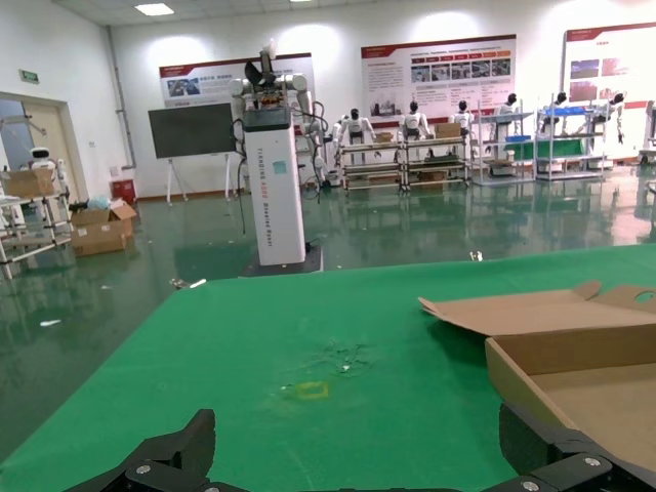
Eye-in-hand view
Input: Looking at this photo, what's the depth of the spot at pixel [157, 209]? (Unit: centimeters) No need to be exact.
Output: The camera is 594 cm from the spot at pixel [157, 209].
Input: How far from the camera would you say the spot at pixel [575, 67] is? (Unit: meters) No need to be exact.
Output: About 6.16 m.
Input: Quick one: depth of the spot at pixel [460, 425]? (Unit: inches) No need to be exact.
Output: Maybe 17 in.
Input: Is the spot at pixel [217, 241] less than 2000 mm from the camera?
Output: no
